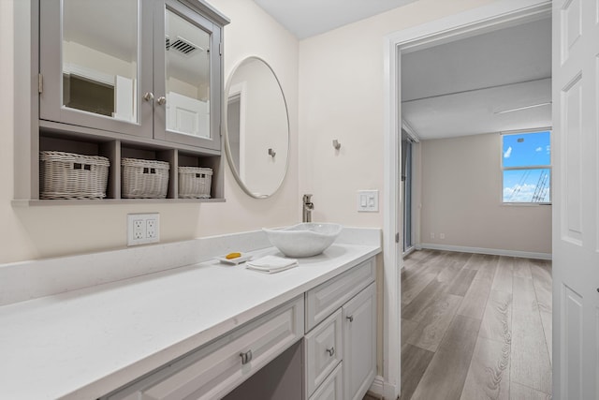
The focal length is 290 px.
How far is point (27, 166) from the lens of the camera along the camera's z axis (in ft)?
2.51

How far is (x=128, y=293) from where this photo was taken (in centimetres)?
89

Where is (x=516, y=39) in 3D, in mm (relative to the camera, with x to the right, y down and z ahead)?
(1686, -1246, 2268)

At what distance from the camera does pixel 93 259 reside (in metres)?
0.96

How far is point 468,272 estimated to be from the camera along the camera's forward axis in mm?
4348

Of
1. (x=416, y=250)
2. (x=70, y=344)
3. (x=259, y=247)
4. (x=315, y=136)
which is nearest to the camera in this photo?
(x=70, y=344)

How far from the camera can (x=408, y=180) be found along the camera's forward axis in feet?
19.6

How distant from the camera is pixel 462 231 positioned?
233 inches

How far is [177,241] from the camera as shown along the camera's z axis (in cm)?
126

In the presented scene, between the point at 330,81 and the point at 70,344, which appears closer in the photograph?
the point at 70,344

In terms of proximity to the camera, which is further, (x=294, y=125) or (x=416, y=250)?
(x=416, y=250)

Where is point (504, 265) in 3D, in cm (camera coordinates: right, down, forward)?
(336, 107, 476)

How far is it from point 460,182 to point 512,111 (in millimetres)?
1948

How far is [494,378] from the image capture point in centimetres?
181

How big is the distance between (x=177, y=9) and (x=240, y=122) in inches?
23.2

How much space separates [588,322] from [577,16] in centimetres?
109

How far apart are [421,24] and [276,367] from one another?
1.84m

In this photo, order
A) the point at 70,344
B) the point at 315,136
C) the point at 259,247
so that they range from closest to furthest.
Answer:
the point at 70,344 → the point at 259,247 → the point at 315,136

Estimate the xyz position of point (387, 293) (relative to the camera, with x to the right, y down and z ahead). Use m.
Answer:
(0.51, 0.54, 1.69)

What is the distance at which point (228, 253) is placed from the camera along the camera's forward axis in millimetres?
1466

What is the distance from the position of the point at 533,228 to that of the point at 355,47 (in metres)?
5.40

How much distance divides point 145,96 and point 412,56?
7.95 feet
